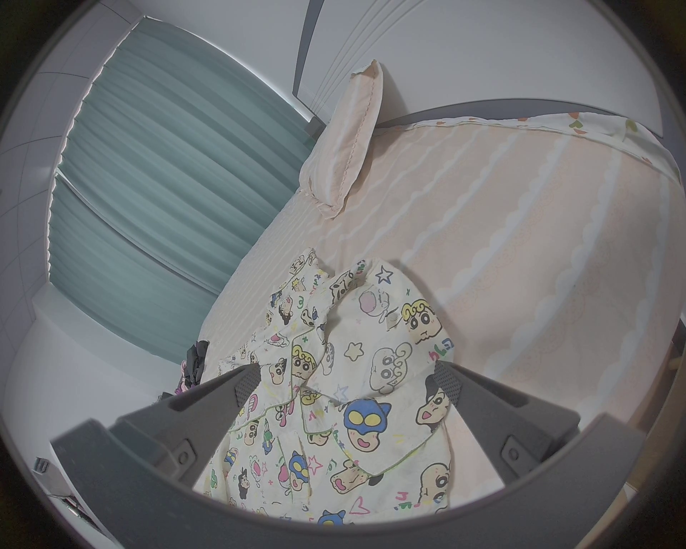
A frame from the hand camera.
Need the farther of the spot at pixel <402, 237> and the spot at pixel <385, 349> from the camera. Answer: The spot at pixel <402, 237>
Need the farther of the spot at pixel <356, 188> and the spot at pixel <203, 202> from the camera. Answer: The spot at pixel <203, 202>
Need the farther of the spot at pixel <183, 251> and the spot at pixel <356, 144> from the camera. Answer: The spot at pixel <183, 251>
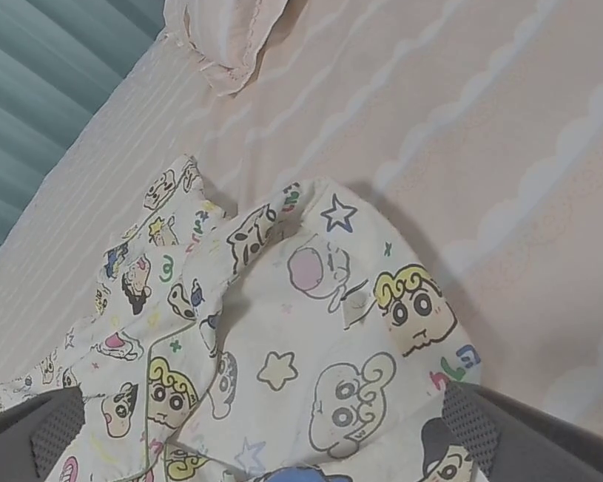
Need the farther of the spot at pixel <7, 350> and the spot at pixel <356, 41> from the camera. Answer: The spot at pixel <7, 350>
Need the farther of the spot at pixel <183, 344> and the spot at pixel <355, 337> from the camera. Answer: The spot at pixel <183, 344>
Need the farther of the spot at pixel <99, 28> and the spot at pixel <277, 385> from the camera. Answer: The spot at pixel <99, 28>
